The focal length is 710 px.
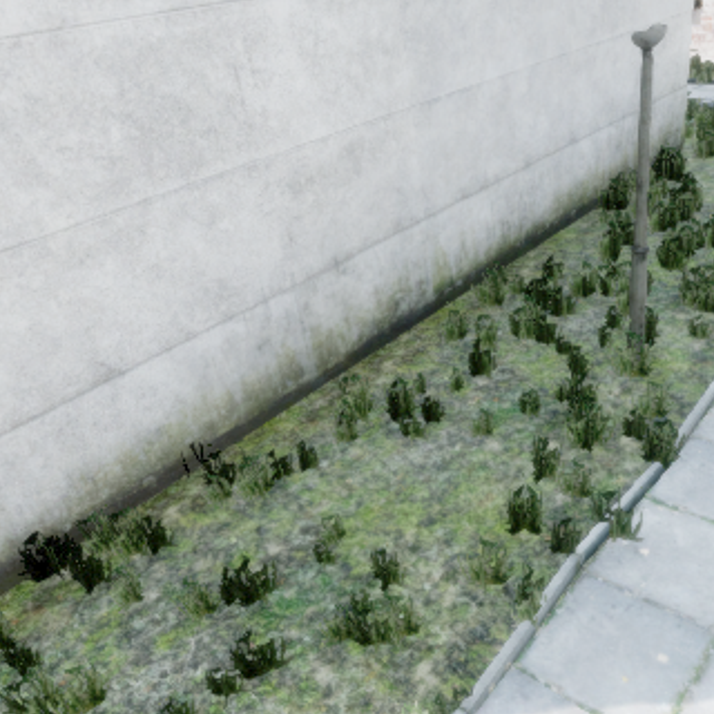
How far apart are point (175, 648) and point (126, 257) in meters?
3.15

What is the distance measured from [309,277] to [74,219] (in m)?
2.54

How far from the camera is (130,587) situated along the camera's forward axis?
226 inches

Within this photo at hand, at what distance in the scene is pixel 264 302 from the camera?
7.36 m

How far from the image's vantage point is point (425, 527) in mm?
5899

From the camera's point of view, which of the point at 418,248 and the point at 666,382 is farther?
the point at 418,248

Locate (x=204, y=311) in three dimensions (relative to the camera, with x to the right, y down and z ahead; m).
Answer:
(-1.40, -0.42, 6.87)

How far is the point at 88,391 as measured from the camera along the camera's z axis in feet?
20.5

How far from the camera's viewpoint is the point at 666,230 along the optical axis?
34.5 feet

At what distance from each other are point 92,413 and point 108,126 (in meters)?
2.36

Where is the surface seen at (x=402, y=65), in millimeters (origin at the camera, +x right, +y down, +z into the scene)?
(541, -3209, 7979)

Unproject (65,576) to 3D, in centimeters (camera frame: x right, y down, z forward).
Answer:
(-240, 185, 617)

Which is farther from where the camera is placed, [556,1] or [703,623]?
[556,1]

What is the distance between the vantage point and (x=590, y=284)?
29.9 ft

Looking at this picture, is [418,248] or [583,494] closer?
[583,494]

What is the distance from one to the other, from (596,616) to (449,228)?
5654 millimetres

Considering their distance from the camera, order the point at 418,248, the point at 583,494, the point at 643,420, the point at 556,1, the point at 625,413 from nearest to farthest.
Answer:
the point at 583,494, the point at 643,420, the point at 625,413, the point at 418,248, the point at 556,1

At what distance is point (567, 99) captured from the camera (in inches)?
416

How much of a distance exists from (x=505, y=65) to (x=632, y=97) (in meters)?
3.99

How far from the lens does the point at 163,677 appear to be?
16.6ft

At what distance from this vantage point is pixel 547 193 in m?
10.8

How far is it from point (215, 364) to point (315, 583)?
8.22ft

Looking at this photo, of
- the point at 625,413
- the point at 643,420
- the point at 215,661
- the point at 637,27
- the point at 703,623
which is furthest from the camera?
the point at 637,27
